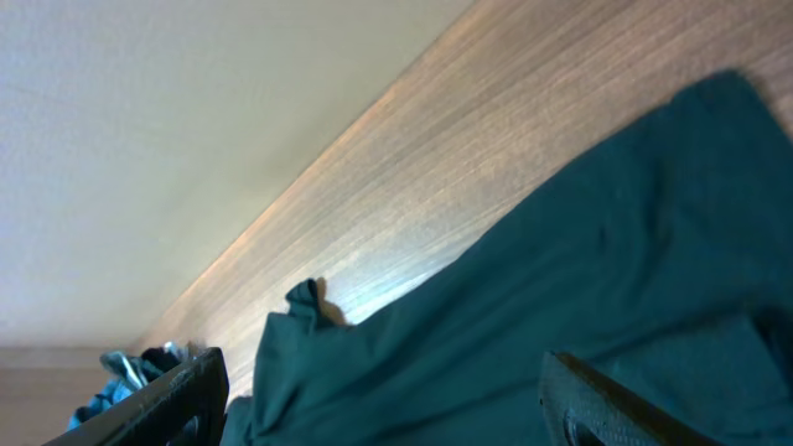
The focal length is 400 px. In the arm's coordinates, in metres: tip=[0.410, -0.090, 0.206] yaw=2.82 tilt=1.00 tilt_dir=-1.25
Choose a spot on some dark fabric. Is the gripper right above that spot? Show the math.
Dark fabric: pixel (642, 247)
Where the gripper would land: (631, 359)
Gap right in the image ≈ 0.017 m
Gap up in the image ≈ 0.069 m
Image right, in the arm's axes = (cos(yaw), sin(yaw)) = (cos(2.82), sin(2.82)) = (-0.949, 0.316)
Image up, in the arm's axes = (-sin(yaw), cos(yaw)) = (-0.316, -0.949)
Move = gap right × image right + gap up × image up = 0.017 × (-0.949, 0.316) + 0.069 × (-0.316, -0.949) = (-0.038, -0.060) m
Target = tip + move = (0.410, -0.090) + (-0.038, -0.060) = (0.372, -0.150) m
Length of the move = √((-0.038)² + (-0.060)²) = 0.071 m
Lined up (within 0.02 m)? 0.071 ≥ 0.02, so no
